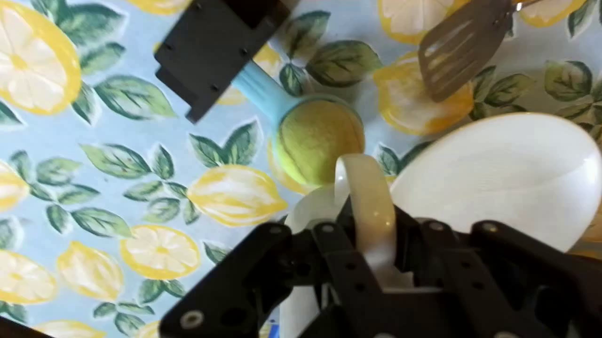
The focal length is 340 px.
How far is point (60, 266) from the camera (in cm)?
35.8
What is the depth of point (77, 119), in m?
0.281
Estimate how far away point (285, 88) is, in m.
0.281
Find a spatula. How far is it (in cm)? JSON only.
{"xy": [461, 43], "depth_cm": 24.9}
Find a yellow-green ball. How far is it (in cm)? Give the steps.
Position in the image: (320, 130)
Endpoints: (285, 171), (349, 108)
Apparent size = sqrt((349 - 285)^2 + (171 - 108)^2) = 90 px
Physical size: about 6.4 cm
Depth = focal length * physical size / apparent size = 340 * 6.4 / 90 = 24.2 cm
